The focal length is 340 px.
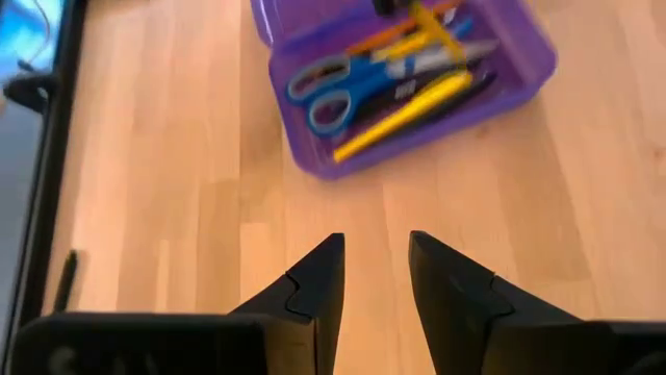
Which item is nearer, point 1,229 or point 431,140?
point 431,140

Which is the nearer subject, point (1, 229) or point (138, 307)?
point (138, 307)

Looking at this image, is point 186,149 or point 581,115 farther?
point 186,149

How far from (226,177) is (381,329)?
20.7cm

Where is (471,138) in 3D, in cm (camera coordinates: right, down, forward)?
(11.7, -4.6, 29.0)

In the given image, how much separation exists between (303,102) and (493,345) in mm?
284

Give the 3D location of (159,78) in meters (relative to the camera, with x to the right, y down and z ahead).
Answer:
(-0.212, -0.135, 0.402)

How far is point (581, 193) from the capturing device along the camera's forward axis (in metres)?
0.257

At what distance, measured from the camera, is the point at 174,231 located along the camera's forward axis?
1.121 ft

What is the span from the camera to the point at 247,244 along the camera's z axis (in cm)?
31.8

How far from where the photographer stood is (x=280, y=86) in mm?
322

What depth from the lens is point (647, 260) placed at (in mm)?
235

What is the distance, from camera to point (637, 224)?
0.242 m

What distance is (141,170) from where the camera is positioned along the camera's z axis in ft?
1.226

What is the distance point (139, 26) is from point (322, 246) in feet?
1.578

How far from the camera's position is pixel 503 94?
29.1cm

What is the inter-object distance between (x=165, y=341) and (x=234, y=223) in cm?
30.2

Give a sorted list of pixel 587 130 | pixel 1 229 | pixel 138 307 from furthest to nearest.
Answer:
pixel 1 229 > pixel 138 307 > pixel 587 130

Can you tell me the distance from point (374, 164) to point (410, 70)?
0.299 ft

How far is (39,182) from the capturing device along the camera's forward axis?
0.390 meters

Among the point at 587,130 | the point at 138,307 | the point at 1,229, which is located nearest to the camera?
the point at 587,130

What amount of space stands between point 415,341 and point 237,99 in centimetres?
29.3

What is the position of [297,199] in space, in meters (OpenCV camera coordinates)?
(-0.036, 0.008, 0.317)
